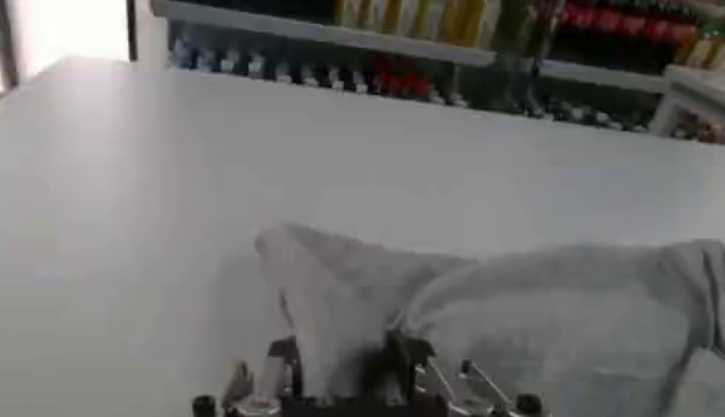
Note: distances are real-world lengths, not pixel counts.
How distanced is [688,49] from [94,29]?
1922 mm

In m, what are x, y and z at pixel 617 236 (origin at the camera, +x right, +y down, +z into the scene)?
(0.201, 0.023, 0.407)

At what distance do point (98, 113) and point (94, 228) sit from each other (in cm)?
18.1

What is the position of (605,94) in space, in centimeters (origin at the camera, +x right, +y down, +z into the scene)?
(77.7, -36.4, 166.6)

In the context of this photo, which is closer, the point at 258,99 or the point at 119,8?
the point at 258,99

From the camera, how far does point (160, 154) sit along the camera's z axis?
374 mm

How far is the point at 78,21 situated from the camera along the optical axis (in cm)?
173.0

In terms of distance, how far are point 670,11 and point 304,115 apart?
1330mm

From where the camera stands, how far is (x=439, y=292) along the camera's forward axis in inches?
9.92

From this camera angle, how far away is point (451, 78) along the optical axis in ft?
5.197

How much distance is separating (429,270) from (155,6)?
3.845ft

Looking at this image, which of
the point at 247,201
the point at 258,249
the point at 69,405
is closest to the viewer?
the point at 69,405

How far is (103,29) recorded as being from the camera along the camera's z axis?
5.761 ft

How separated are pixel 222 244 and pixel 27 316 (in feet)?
0.358

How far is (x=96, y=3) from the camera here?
5.621 feet

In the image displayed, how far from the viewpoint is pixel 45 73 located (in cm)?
47.2

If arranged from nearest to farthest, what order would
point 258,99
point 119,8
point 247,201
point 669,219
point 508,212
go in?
point 247,201, point 508,212, point 669,219, point 258,99, point 119,8

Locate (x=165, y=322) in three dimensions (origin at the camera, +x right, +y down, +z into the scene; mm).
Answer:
(-96, 55, 229)

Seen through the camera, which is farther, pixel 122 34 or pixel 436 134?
pixel 122 34

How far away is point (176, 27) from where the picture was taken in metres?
1.485

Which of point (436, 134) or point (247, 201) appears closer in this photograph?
point (247, 201)

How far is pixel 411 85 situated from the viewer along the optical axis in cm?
138.7

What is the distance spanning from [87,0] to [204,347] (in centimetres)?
191.9
